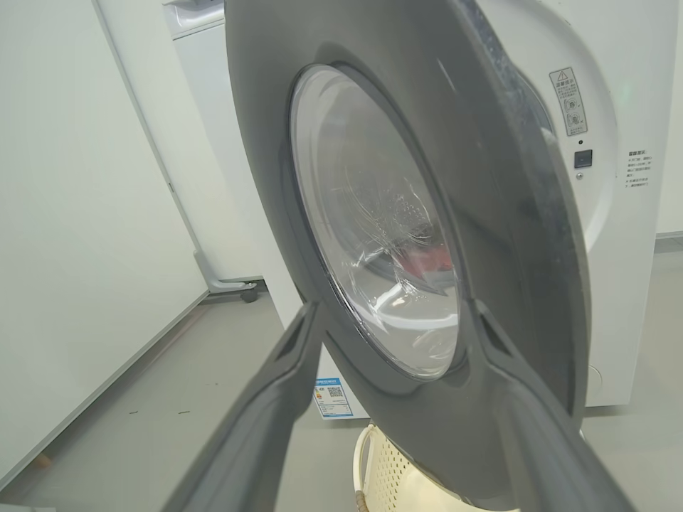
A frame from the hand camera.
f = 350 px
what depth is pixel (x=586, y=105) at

38.4 cm.

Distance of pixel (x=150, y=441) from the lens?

80.8 cm.

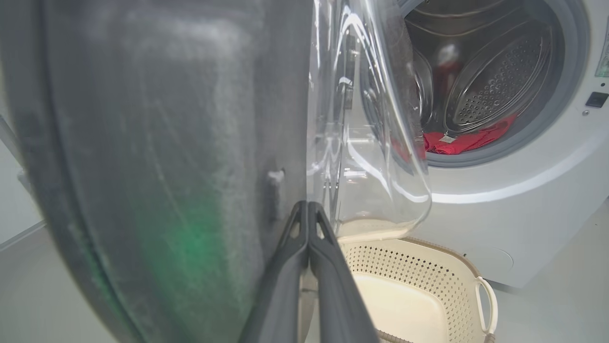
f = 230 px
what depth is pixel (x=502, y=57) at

55.7 cm.

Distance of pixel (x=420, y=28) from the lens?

58.9 cm.

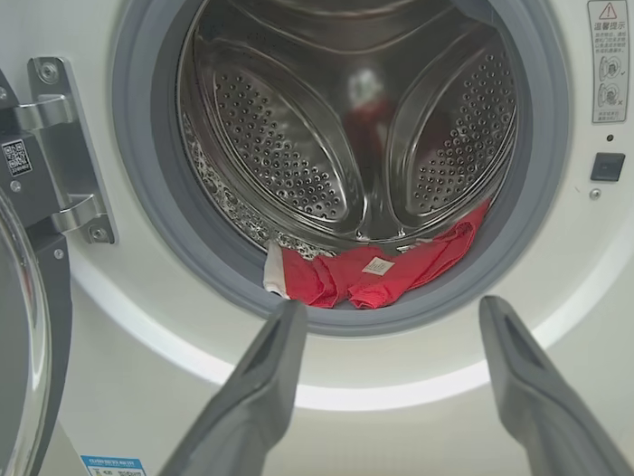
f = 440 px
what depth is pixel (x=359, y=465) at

43.8 cm.

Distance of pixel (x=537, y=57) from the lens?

27.2 cm.

